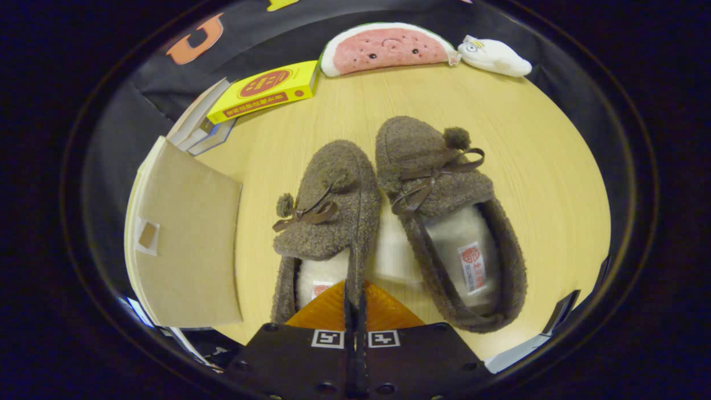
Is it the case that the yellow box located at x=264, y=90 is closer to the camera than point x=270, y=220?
No.
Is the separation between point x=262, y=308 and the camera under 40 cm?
Yes.
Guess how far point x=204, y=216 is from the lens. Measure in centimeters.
18.8 cm.
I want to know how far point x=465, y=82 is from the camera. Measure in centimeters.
24.3 cm.
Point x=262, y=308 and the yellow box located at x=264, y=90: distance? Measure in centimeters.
45.5 cm.
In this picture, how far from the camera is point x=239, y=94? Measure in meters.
0.306 m.
